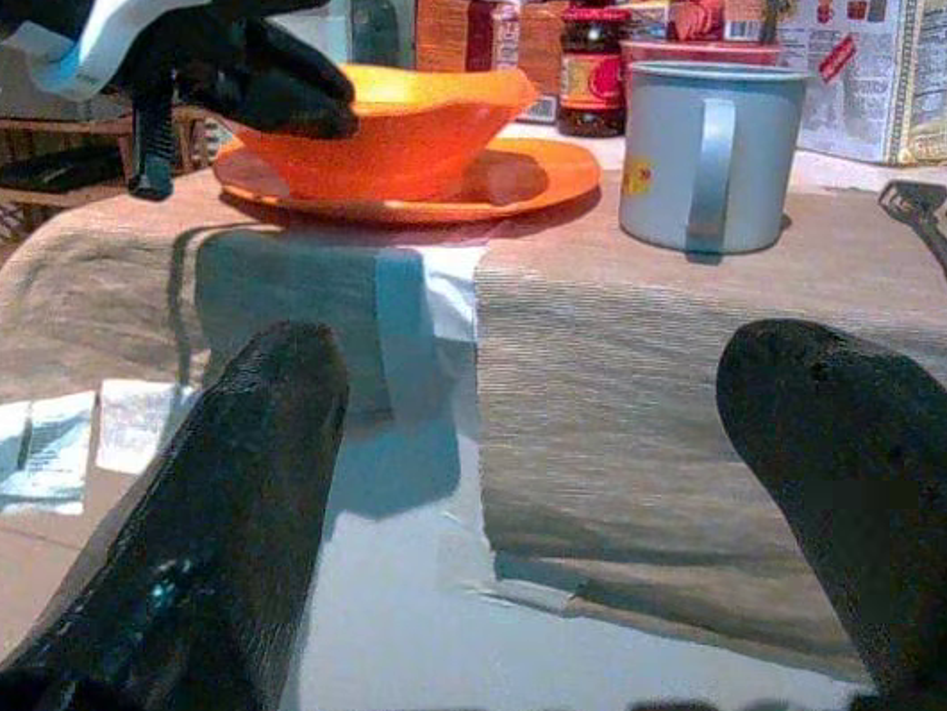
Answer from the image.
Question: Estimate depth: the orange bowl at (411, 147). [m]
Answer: 0.317 m.

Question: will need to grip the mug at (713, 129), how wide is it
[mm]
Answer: 71 mm.

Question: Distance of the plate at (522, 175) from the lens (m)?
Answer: 0.400 m.

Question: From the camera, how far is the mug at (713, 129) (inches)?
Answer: 11.6 in.

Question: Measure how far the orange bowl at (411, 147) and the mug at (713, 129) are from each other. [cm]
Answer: 12.7 cm.

